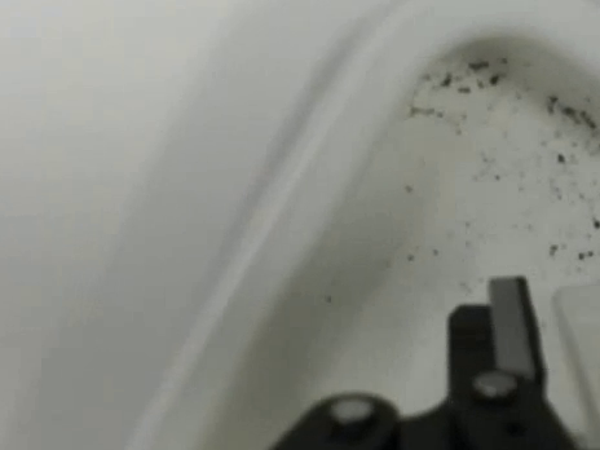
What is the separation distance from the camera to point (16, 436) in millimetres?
237

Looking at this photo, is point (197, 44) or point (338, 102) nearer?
point (338, 102)

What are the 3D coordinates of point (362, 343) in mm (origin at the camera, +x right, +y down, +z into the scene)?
(15, 27, 219)

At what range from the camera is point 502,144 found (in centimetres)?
20.5

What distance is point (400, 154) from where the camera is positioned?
0.206m

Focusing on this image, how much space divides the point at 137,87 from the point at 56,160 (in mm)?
25

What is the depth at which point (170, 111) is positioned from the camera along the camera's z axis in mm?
218

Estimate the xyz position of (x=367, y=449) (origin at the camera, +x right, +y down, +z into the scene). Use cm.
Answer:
(0.8, 2.7, 11.2)

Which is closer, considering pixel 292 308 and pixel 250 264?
pixel 250 264

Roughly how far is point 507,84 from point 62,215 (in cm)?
10.3

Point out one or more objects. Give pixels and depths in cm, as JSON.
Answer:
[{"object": "long white tray", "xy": [493, 4], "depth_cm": 17.4}]

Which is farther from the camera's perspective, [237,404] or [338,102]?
[237,404]

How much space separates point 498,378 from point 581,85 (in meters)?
0.082

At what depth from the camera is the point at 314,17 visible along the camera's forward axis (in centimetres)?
21.1

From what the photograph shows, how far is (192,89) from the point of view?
21.6 cm

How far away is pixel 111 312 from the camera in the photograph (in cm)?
22.9

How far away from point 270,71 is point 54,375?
0.287 feet

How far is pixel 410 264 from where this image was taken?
21.3cm
